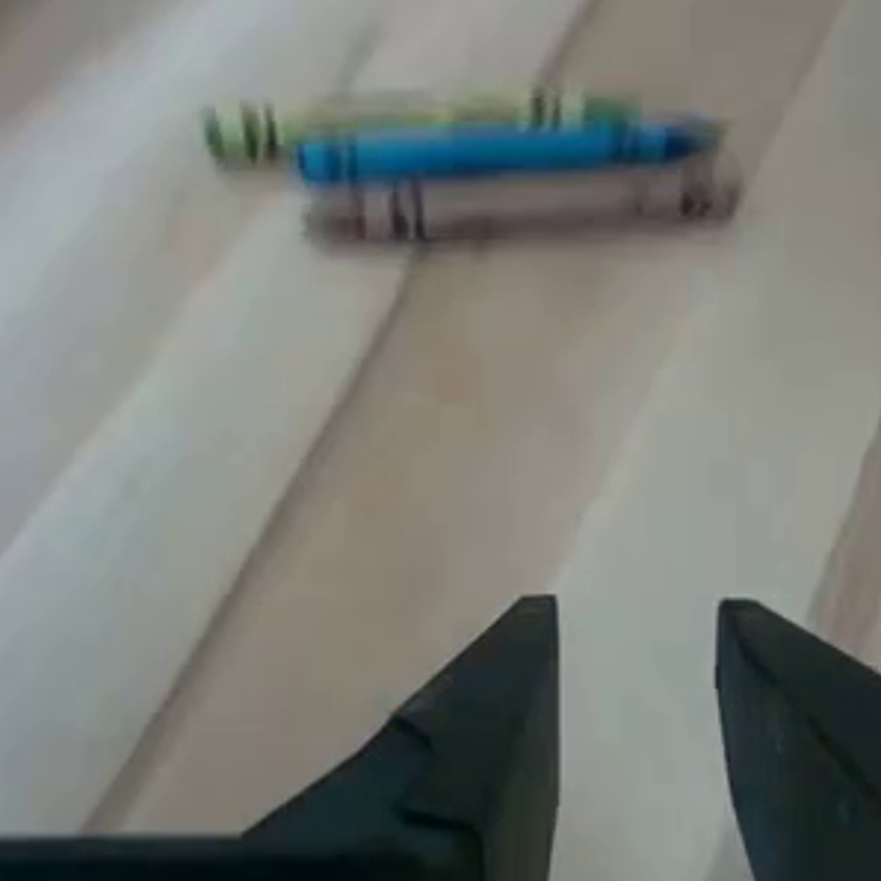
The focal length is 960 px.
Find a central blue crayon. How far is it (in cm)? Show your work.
Location: (483, 149)
Edge pixels: (296, 161), (713, 139)
Size in the image = √((713 - 296)² + (161 - 139)²) = 418 px
Real size ≈ 9.0 cm
Distance = focal length · real size / size in the image = 960 · 9.0 / 418 = 20.7 cm
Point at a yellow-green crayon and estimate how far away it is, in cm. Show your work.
Location: (255, 134)
Edge pixels: (205, 138), (635, 106)
Size in the image = √((635 - 205)² + (138 - 106)²) = 431 px
Real size ≈ 9.4 cm
Distance = focal length · real size / size in the image = 960 · 9.4 / 431 = 20.9 cm
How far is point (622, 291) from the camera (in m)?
0.200
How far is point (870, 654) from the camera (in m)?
0.173
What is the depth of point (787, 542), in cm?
18.1
